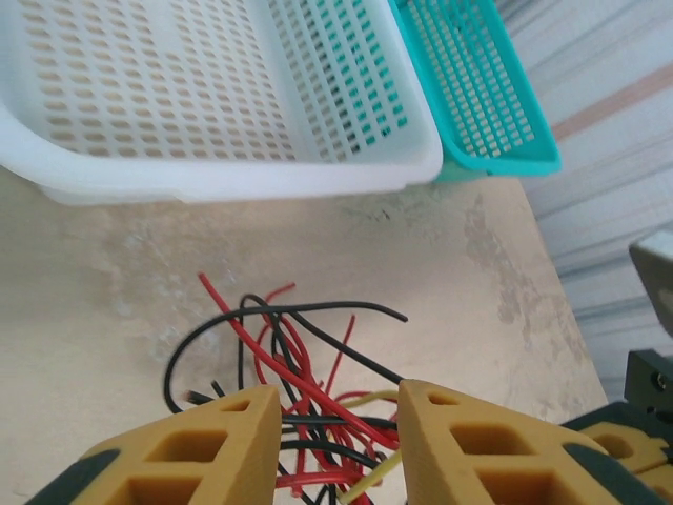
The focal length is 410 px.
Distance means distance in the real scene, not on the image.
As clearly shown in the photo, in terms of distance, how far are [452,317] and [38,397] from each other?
13.64 inches

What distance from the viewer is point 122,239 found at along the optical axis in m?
0.234

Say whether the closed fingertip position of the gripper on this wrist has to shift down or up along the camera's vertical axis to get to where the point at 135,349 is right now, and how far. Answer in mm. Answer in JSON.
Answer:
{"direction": "down", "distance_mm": 20}

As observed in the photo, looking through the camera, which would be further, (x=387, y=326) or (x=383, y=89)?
(x=387, y=326)

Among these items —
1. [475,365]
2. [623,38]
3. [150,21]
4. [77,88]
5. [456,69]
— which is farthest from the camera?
[623,38]

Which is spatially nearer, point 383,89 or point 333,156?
point 383,89

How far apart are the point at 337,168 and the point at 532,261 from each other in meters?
0.476

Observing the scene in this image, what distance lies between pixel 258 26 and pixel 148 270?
0.802 feet

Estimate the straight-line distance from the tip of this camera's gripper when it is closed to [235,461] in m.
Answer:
0.036

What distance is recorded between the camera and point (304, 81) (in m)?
0.344

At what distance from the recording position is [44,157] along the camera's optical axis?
4.88 inches

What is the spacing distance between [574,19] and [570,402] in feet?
1.891

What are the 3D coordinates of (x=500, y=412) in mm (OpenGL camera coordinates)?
(30, -29, -74)

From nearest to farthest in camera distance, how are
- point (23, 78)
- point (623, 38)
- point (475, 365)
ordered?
point (23, 78) < point (475, 365) < point (623, 38)

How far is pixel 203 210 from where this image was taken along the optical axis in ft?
0.900

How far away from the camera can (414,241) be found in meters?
0.418

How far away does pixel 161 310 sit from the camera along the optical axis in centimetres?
23.6

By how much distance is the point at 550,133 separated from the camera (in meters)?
0.479

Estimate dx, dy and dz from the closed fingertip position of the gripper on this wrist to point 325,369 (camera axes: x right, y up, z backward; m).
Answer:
(-0.006, -0.052, -0.202)

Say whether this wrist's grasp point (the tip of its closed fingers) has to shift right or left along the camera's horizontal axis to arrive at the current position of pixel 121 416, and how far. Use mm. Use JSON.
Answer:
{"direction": "left", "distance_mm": 108}

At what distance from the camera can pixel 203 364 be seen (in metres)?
0.241

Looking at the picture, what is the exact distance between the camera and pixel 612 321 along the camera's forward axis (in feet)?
2.112

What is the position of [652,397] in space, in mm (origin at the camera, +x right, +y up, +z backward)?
(120, -55, -152)

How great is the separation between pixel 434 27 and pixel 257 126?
1.181 ft

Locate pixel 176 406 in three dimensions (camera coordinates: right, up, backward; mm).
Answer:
(-85, -86, -222)

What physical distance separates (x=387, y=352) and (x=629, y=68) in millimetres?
586
